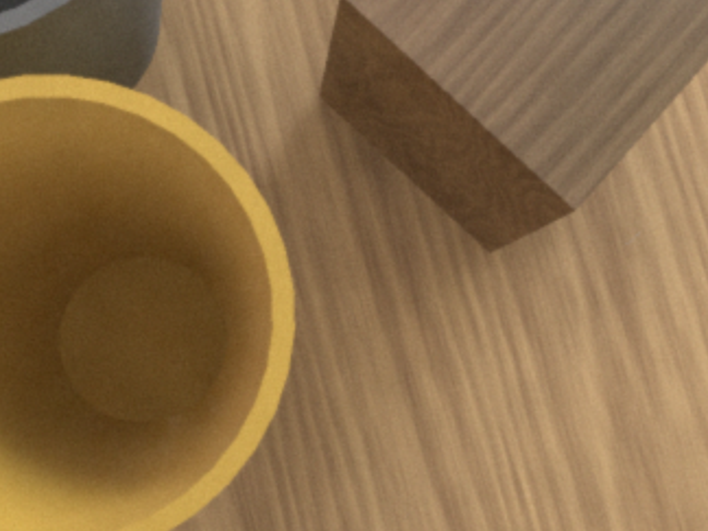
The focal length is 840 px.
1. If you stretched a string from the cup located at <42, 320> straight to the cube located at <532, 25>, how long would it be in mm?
About 122 mm.
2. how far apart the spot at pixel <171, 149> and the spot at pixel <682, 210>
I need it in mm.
About 154 mm.
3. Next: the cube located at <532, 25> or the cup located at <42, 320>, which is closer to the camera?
The cube.
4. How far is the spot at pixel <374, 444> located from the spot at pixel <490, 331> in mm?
About 42 mm.
